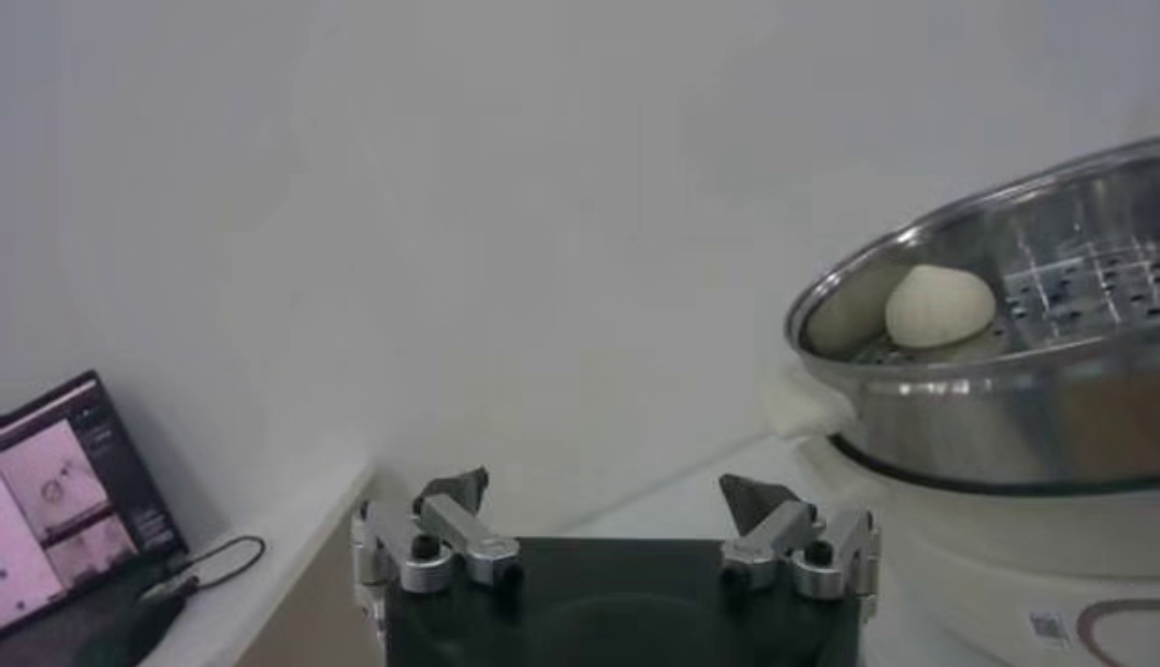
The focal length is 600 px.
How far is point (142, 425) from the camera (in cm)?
74.9
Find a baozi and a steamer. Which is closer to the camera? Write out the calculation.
Baozi: at (937, 305), depth ≈ 45.0 cm
Steamer: at (1015, 379), depth ≈ 26.7 cm
Depths: 26.7 < 45.0
Closer: steamer
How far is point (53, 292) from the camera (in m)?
0.72
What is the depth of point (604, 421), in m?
0.74
